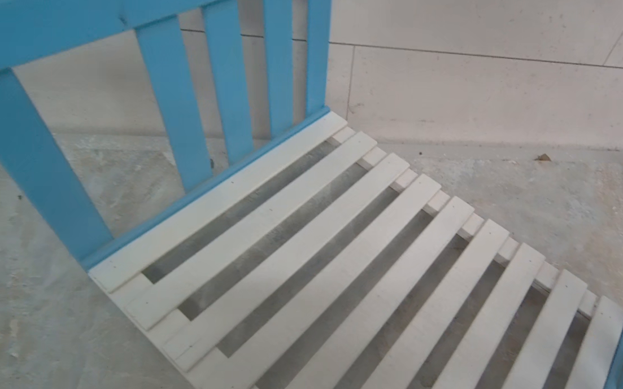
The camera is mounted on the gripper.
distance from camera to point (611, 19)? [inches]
I'd estimate 11.2in.

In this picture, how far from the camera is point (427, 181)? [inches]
Roughly 11.3in.

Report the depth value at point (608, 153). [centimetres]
The camera is 34.8cm from point (608, 153).

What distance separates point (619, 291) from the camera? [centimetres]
It's 24.6cm away.

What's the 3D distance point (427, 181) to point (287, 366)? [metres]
It's about 0.162m.

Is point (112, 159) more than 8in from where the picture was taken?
Yes

